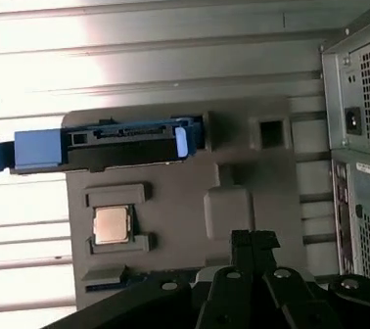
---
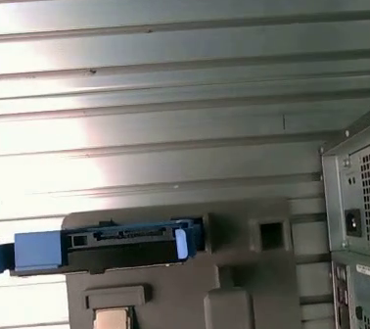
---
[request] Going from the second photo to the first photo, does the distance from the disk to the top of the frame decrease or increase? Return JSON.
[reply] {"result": "decrease"}
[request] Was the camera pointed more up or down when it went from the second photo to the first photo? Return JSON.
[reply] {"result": "down"}
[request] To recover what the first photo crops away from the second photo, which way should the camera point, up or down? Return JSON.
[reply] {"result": "up"}
